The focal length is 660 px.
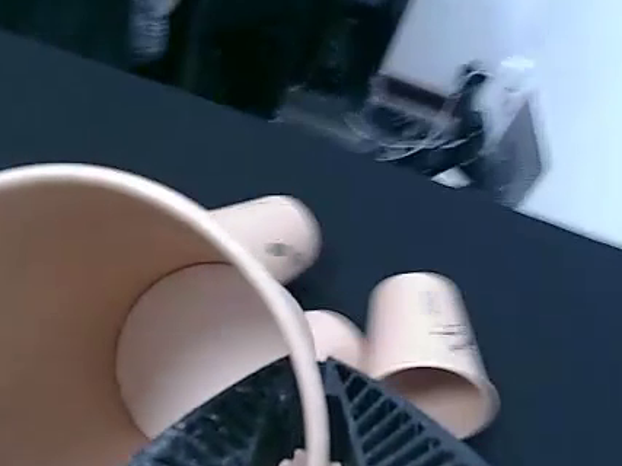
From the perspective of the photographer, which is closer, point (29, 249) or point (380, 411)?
point (380, 411)

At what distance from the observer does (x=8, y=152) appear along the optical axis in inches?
17.68

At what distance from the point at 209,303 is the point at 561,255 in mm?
414

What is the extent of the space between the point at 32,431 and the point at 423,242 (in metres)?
0.369

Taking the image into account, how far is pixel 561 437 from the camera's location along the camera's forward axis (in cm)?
41.1

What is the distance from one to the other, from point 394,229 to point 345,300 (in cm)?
8.3

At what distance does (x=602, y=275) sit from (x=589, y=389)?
11.5 cm

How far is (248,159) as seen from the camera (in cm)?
50.5

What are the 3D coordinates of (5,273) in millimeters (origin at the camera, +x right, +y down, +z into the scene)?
(-65, 9, 146)

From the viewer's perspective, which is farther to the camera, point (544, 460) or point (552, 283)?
point (552, 283)

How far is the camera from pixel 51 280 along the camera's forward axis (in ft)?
0.509

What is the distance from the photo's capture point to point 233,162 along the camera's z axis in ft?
1.634

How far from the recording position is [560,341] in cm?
46.4

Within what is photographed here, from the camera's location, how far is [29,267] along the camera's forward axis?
0.487 ft

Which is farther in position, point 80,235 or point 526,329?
point 526,329

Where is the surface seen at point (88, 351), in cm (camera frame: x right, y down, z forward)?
(-5.7, 3.1, 17.4)

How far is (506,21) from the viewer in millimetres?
1531

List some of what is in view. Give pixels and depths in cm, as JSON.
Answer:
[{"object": "large paper cup", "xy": [57, 357], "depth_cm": 16.6}]
